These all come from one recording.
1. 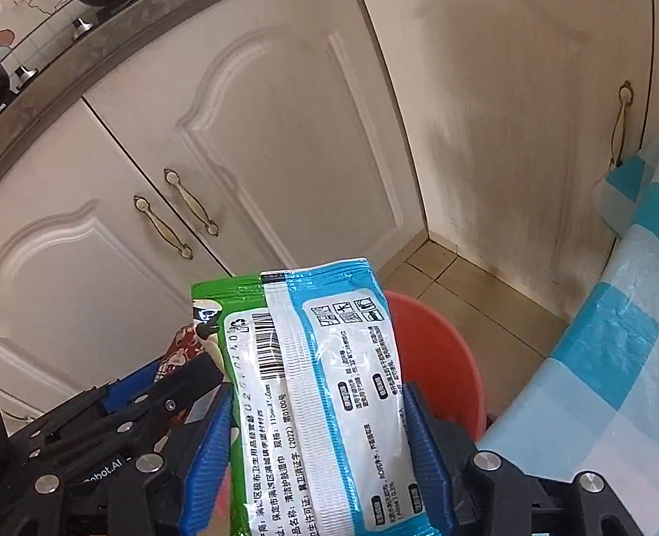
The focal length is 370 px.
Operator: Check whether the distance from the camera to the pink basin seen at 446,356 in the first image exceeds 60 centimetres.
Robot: no
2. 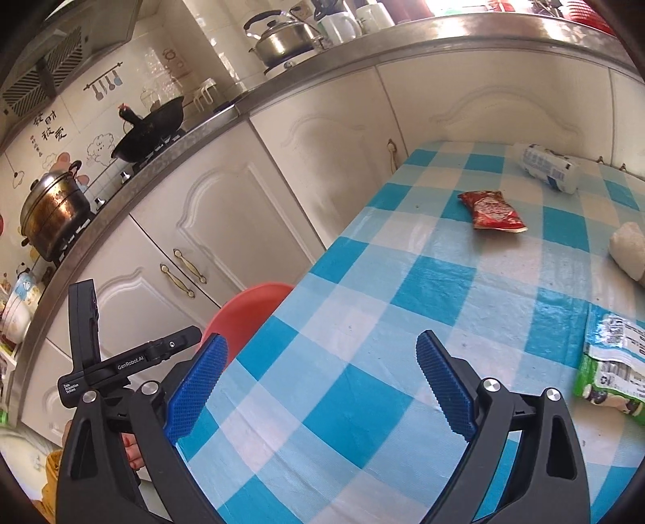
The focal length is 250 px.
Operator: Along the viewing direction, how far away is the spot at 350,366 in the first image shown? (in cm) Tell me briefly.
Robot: About 11.9 centimetres.
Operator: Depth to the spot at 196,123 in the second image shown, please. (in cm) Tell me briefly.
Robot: Somewhere near 83.6 centimetres.
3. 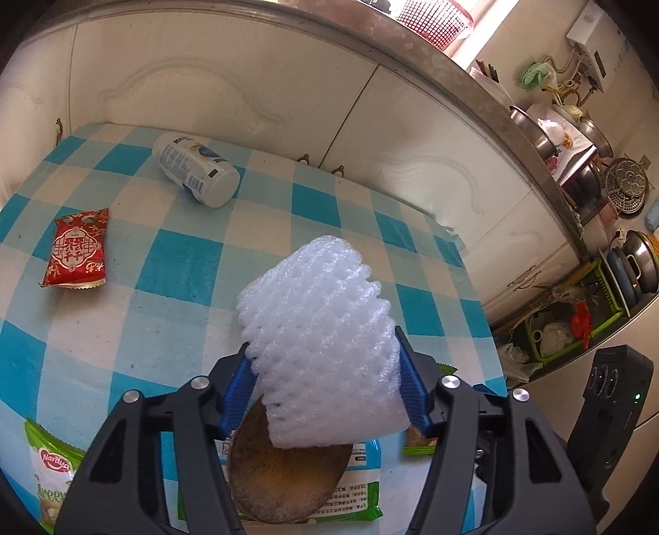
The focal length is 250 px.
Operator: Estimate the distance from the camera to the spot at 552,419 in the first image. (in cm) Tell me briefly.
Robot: Maybe 12.9 centimetres.
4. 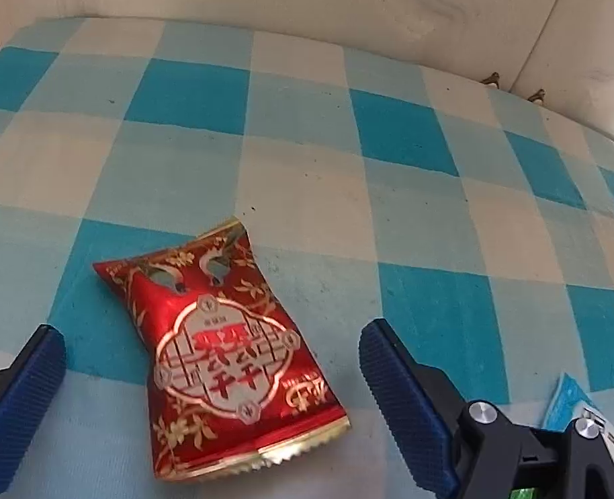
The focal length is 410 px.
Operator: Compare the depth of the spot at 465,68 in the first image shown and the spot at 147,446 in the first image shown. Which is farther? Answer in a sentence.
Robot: My answer is the spot at 465,68 in the first image shown.
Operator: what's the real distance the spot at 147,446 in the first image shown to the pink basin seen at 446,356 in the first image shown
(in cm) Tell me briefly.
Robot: Best guess: 22.5 centimetres.
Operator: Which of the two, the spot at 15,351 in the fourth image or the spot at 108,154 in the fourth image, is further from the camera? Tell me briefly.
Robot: Looks like the spot at 108,154 in the fourth image.
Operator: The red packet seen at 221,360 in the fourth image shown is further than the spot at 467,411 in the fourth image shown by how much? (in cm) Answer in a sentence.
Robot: My estimate is 2.5 centimetres.
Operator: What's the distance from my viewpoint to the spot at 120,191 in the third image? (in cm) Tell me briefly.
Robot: About 16.3 centimetres.
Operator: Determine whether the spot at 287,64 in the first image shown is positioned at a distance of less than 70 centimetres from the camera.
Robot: yes
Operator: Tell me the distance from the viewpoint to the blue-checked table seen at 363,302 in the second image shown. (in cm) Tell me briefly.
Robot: 20.4 centimetres.
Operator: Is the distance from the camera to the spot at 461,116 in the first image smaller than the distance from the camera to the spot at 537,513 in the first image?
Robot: no
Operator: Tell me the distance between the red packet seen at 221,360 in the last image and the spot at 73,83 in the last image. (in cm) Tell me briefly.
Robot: Around 16.3 centimetres.
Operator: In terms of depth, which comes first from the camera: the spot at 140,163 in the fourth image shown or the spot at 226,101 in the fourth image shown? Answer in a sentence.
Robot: It's the spot at 140,163 in the fourth image shown.
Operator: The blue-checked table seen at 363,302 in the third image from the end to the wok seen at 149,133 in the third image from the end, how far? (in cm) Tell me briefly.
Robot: About 77.2 centimetres.
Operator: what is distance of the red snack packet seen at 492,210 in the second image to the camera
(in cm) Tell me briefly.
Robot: Roughly 18.7 centimetres from the viewpoint.
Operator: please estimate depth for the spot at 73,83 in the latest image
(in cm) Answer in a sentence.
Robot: The camera is 17.3 centimetres from the spot at 73,83 in the latest image.
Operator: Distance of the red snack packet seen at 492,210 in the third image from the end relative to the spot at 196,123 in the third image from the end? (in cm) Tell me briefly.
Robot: approx 111.4 centimetres
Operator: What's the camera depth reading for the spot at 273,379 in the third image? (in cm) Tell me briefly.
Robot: About 9.5 centimetres from the camera.
